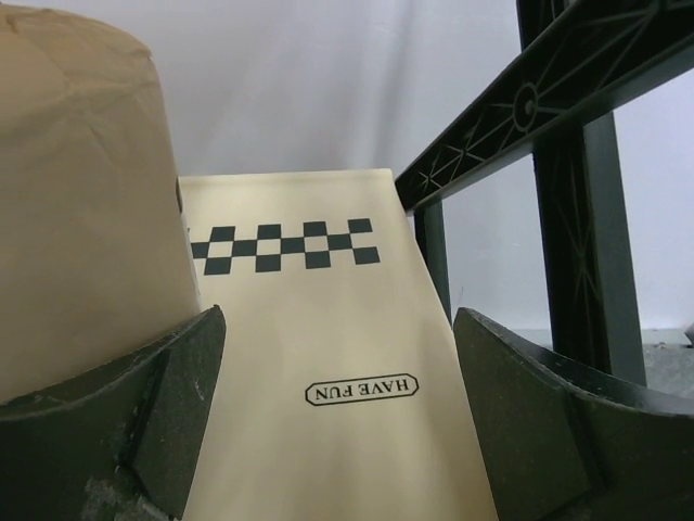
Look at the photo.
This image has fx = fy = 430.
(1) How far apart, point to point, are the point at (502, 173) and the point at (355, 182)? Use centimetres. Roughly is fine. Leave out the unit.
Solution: 17
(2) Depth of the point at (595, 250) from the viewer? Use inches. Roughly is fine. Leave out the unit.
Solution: 5
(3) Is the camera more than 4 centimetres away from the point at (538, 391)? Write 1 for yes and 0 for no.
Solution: 1
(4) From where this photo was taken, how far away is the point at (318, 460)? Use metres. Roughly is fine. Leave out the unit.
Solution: 0.14
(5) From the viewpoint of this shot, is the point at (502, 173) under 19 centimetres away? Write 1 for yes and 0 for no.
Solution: 0
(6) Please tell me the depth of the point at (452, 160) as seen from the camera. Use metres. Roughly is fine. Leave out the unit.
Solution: 0.19
